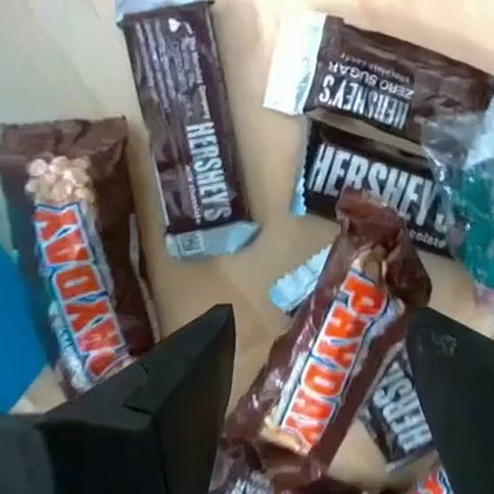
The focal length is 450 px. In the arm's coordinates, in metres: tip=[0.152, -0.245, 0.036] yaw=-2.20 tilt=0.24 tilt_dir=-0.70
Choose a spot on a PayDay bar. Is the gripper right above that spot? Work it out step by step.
PayDay bar: at (327, 342)
Where the gripper would land: (317, 303)
Error right in the picture ~ 0.003 m
Error up in the picture ~ -0.011 m
Picture right, in the arm's axes = (cos(yaw), sin(yaw)) = (cos(-2.20), sin(-2.20)) = (-0.589, -0.808)
Picture up, in the arm's axes = (-sin(yaw), cos(yaw)) = (0.808, -0.589)
Move = error right * picture right + error up * picture up = 0.003 * (-0.589, -0.808) + (-0.011) * (0.808, -0.589) = (-0.011, 0.004) m
New position = tip + move = (0.152, -0.245) + (-0.011, 0.004) = (0.141, -0.241) m
Distance to move = sqrt((-0.011)**2 + 0.004**2) = 0.012 m
Lined up (within 0.02 m)? 0.012 < 0.02, so yes
